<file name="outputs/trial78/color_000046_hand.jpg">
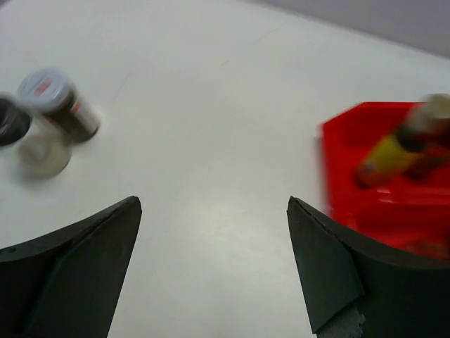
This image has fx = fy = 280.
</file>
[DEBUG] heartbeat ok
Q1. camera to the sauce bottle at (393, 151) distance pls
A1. Approx. 29.6cm

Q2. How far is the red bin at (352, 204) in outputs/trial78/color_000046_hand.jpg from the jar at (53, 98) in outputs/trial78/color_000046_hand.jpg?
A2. Approx. 37.9cm

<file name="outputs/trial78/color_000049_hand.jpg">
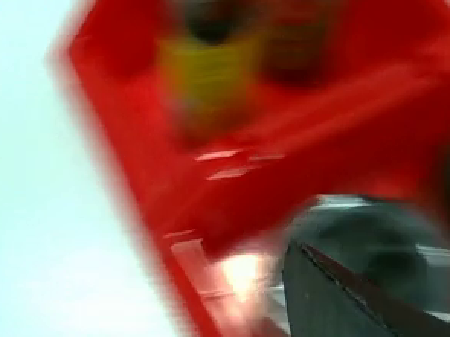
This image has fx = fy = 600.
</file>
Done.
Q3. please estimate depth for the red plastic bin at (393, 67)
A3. Approx. 28.4cm

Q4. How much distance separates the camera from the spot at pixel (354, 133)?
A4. Approx. 27.7cm

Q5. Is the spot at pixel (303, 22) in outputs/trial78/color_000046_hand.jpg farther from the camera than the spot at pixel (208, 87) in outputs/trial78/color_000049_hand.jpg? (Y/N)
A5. Y

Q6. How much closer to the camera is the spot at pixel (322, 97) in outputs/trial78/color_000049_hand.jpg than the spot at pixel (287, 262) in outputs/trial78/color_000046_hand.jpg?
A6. 5.5cm

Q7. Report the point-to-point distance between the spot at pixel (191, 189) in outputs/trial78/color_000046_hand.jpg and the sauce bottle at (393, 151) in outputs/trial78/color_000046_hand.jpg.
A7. Approx. 24.7cm

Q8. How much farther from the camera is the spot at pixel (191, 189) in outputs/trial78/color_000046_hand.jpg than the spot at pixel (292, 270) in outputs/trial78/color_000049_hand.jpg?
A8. 22.8cm

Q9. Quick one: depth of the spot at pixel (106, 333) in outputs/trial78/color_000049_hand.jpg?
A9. Approx. 30.1cm

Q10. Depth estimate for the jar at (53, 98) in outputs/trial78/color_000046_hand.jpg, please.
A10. Approx. 33.5cm

